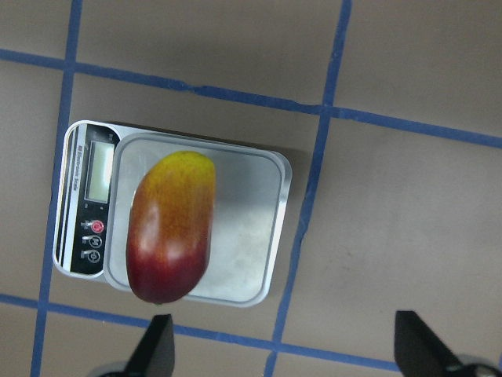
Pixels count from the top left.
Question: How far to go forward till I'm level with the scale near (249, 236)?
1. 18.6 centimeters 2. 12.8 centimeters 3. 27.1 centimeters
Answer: 1

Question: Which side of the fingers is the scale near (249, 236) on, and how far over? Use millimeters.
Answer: Left: 16 millimeters.

